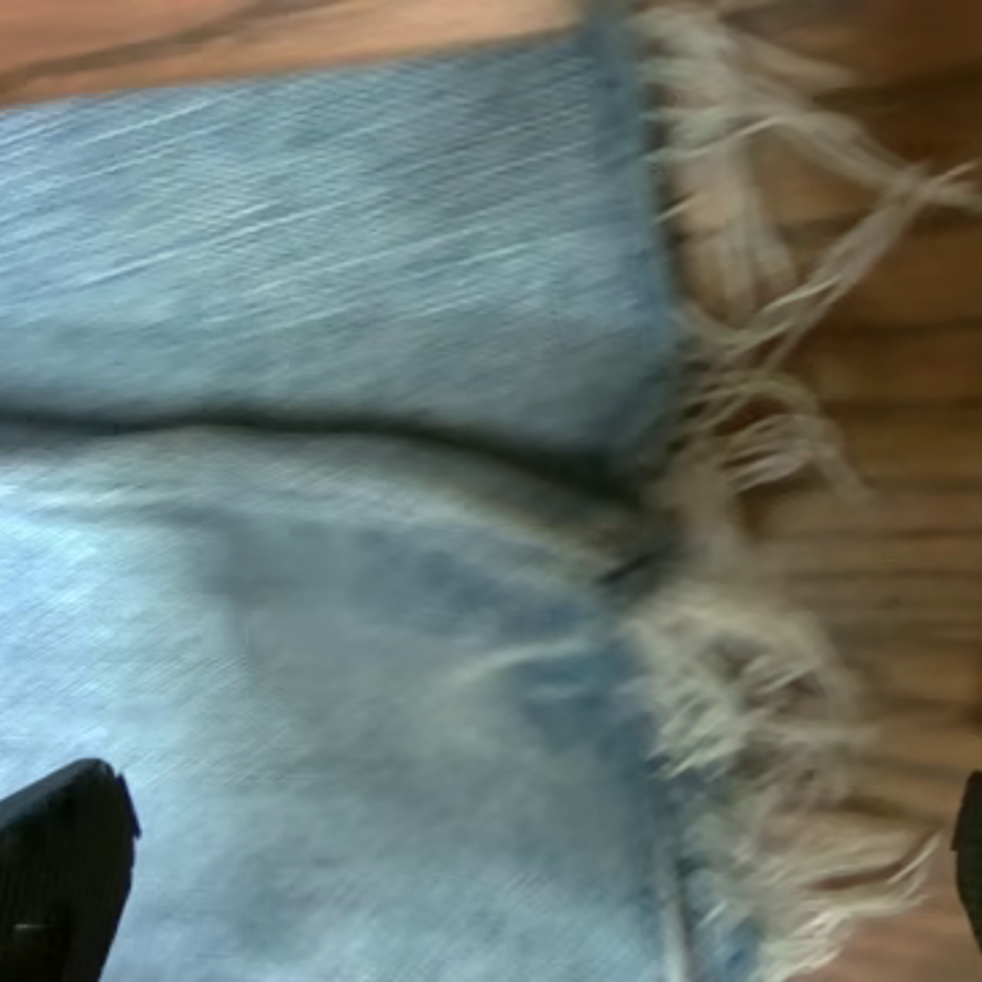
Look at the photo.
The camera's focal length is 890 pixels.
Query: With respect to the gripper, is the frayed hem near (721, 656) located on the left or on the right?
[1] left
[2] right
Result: 2
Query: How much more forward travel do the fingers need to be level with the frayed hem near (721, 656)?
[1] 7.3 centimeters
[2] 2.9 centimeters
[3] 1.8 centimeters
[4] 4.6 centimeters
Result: 3
